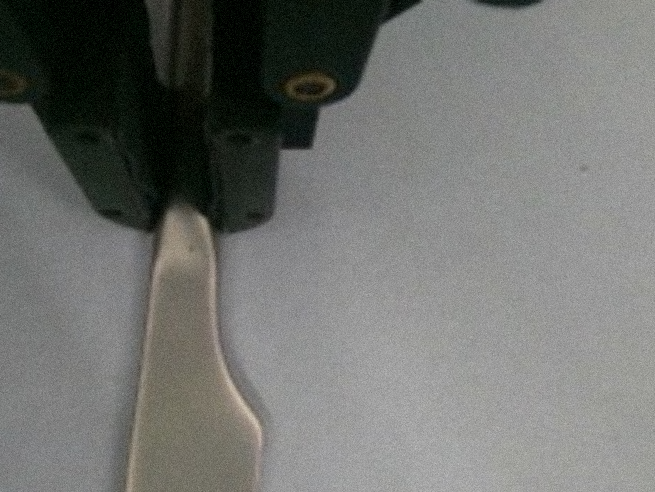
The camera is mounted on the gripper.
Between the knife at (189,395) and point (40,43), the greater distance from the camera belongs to the knife at (189,395).
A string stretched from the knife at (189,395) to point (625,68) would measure 0.095 metres.
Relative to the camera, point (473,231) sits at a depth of 0.107 metres.
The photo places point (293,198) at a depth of 0.104 metres.
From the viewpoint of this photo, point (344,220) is 0.105 metres away.
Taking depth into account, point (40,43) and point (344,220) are 0.058 metres apart.
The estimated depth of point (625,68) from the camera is 0.114 metres.
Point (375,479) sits 0.100 metres from the camera.
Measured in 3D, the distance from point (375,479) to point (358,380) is 0.016 metres.
